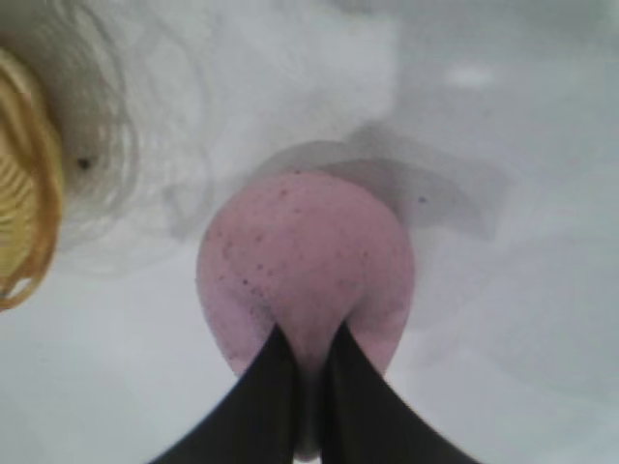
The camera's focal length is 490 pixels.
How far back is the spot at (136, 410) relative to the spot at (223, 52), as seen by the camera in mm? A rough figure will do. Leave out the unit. 81
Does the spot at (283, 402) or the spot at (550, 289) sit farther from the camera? spot at (550, 289)
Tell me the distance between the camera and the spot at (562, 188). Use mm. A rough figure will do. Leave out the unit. 133
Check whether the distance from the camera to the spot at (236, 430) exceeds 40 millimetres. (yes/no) yes
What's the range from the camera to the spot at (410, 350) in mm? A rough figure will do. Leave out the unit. 169
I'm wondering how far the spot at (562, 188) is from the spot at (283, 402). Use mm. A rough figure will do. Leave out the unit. 95
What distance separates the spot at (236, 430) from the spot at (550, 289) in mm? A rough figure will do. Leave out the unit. 110
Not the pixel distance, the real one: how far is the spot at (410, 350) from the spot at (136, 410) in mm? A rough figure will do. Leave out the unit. 129
